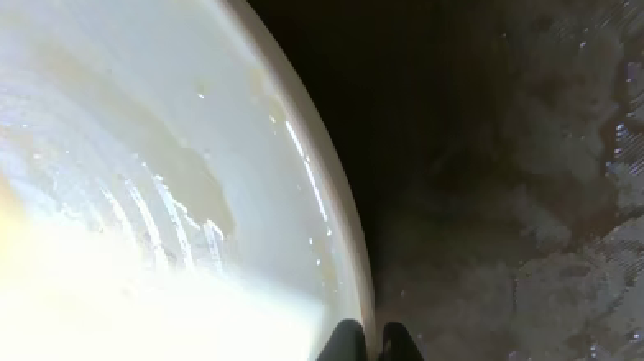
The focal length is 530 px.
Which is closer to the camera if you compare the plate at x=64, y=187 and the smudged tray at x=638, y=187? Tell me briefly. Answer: The smudged tray, I think.
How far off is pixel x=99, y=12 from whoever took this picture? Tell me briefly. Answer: Depth: 0.101m.
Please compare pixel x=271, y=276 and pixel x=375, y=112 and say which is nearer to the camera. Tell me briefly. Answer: Going with pixel x=375, y=112.
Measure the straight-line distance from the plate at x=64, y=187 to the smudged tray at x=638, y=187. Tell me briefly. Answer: roughly 0.118m
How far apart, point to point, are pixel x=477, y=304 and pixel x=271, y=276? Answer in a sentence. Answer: The distance is about 0.042m.
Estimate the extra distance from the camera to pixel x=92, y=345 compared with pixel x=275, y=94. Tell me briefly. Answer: About 0.054m further away.
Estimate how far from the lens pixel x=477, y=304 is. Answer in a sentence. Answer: I'd say 0.100m.
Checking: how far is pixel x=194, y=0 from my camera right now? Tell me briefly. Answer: Close to 0.093m.
